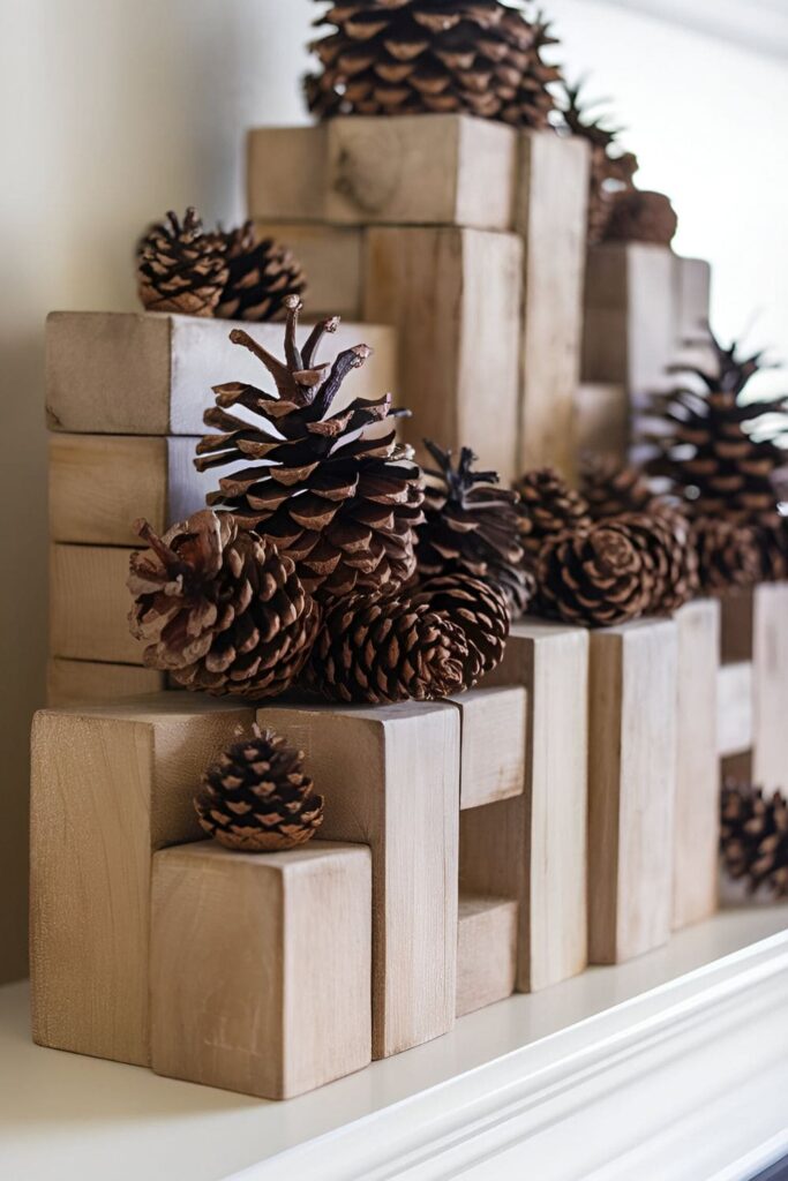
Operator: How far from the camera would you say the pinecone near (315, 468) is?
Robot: about 96.1 cm
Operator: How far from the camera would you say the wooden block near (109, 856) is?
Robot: about 91.8 cm
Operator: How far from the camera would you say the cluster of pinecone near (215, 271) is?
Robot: about 101.9 cm
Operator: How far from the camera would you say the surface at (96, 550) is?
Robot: about 101.2 cm
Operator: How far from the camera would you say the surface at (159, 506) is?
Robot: about 99.7 cm
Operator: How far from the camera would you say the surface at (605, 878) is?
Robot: about 107.4 cm
